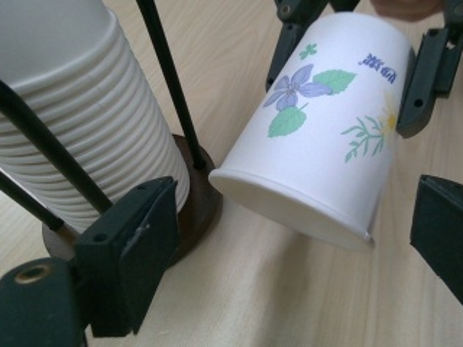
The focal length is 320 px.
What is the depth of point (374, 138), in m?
0.107
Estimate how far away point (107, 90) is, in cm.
11.8
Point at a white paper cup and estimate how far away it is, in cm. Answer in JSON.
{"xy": [301, 171], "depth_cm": 9.6}
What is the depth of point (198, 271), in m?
0.171
